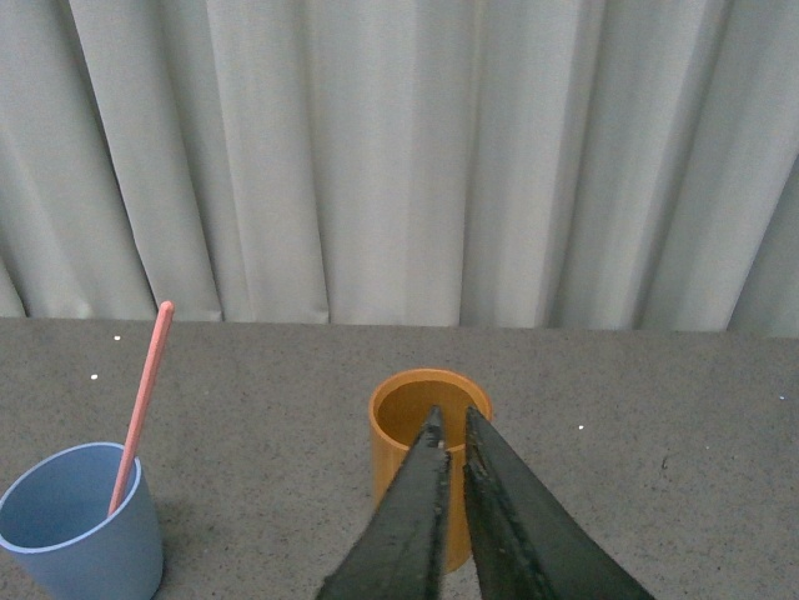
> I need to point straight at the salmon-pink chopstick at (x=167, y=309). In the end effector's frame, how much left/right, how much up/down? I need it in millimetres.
left 132 millimetres, down 64 millimetres
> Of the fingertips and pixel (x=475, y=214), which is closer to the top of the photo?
pixel (x=475, y=214)
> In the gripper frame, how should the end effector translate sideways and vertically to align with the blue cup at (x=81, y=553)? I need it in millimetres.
left 189 millimetres, down 192 millimetres
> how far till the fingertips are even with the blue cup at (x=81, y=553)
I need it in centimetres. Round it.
10 centimetres
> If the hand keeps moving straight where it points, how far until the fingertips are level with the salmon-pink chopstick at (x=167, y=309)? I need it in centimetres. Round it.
15 centimetres
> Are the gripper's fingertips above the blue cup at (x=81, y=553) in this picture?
yes
